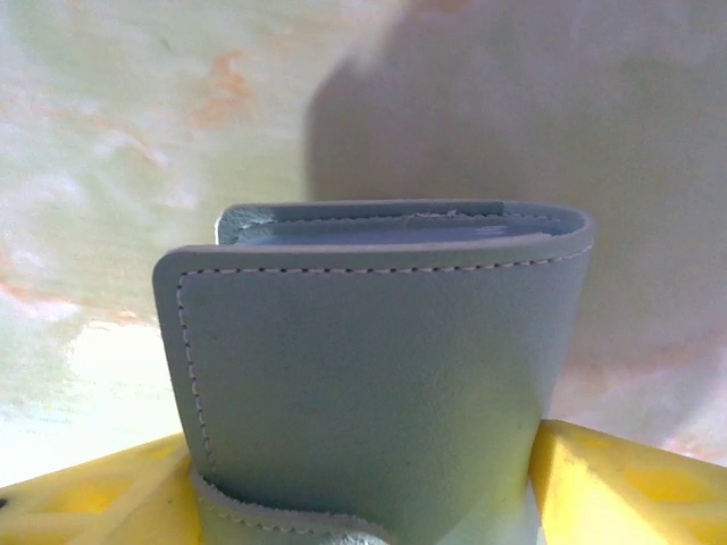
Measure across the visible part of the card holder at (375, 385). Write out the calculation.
True span ≈ 6.7 cm
Opposite edges: (169, 372), (556, 372)
Apparent span = 556 − 169 = 387 px
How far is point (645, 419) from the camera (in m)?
0.12
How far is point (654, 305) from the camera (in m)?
0.10
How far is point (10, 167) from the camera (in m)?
0.09
